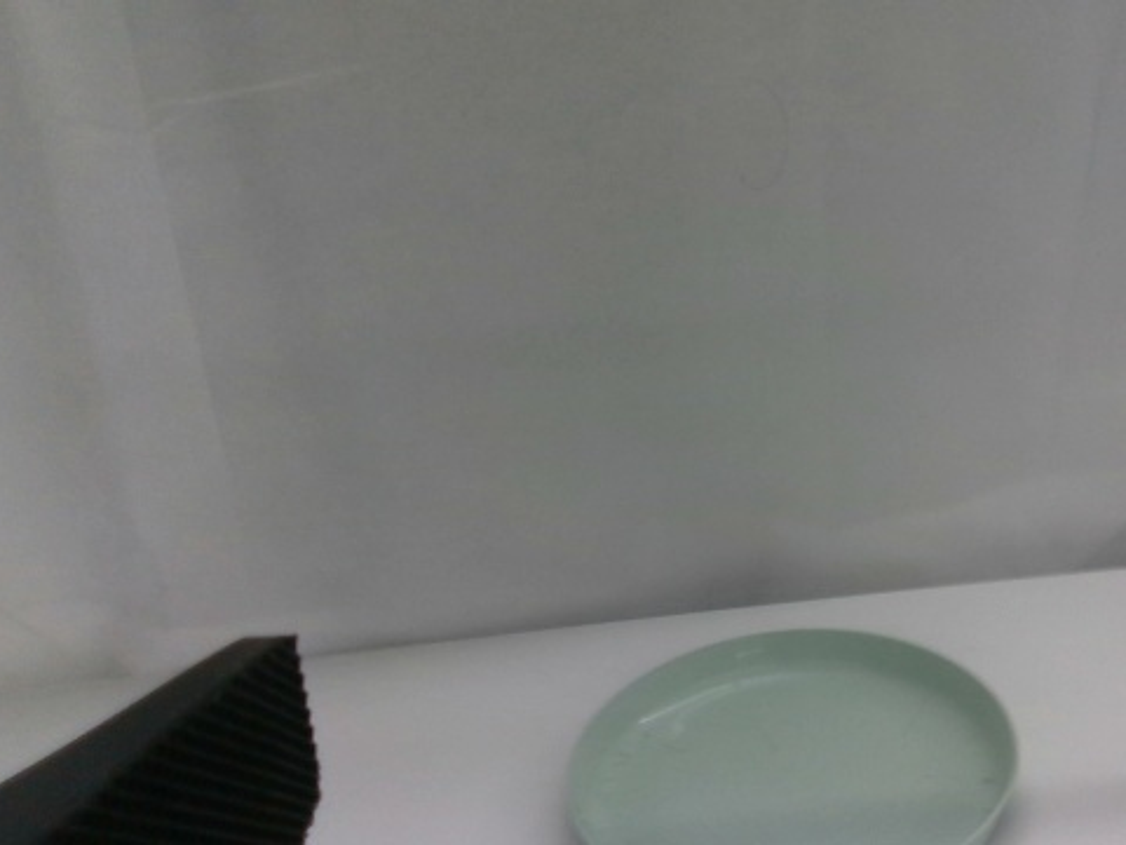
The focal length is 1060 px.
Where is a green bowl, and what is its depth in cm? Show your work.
Pixel: (798, 749)
Edge pixels: (580, 737), (1014, 737)
Apparent size = 1014 - 580 = 434 px
Physical size ~ 18.5 cm
Distance = focal length * physical size / apparent size = 1060 * 18.5 / 434 = 45.2 cm
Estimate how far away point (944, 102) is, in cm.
55.2
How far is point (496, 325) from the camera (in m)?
0.57
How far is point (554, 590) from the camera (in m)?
0.62
